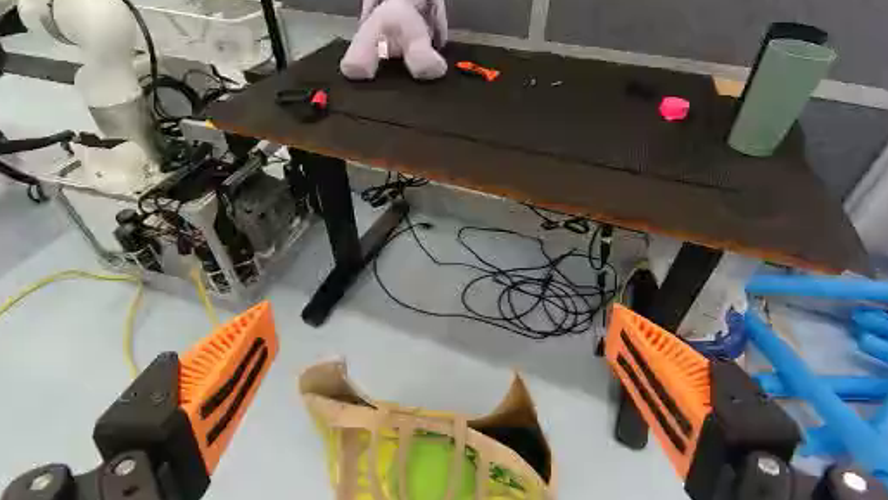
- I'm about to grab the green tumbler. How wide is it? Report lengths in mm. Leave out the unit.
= 83
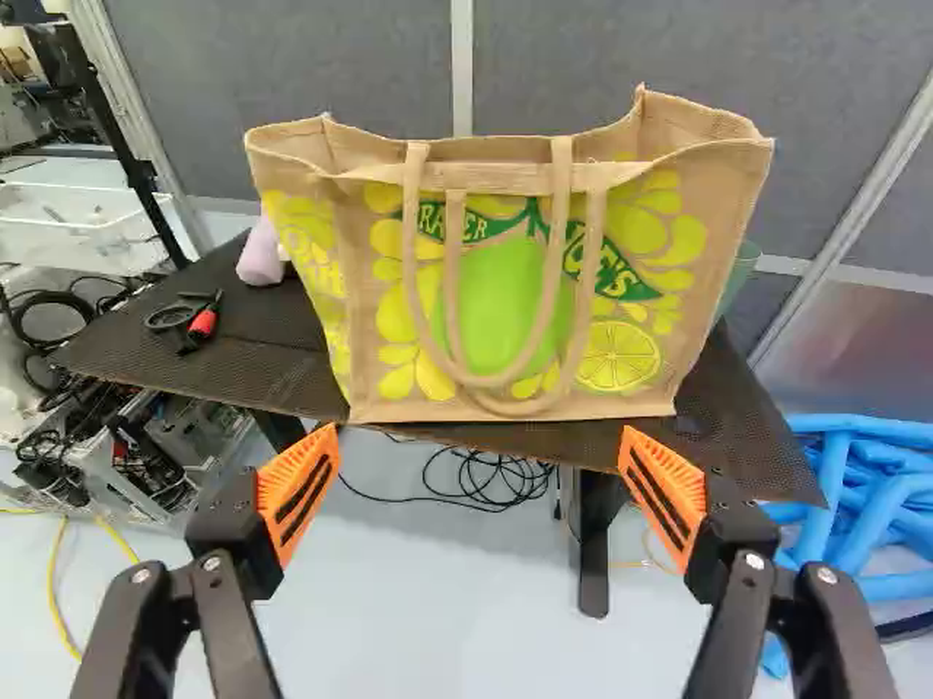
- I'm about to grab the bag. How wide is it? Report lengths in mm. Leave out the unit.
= 323
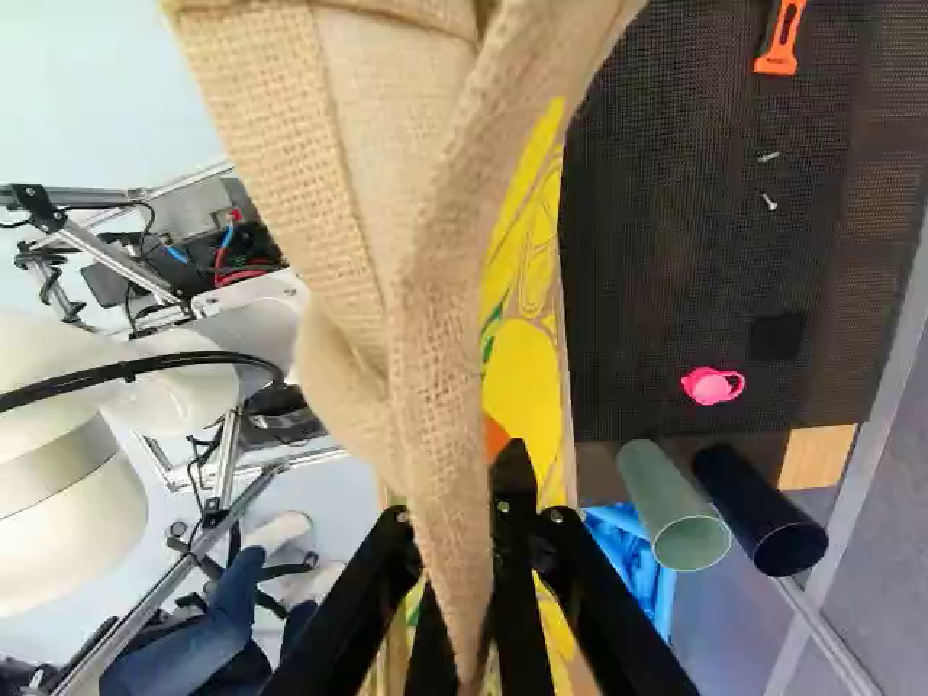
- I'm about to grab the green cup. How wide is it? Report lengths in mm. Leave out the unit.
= 82
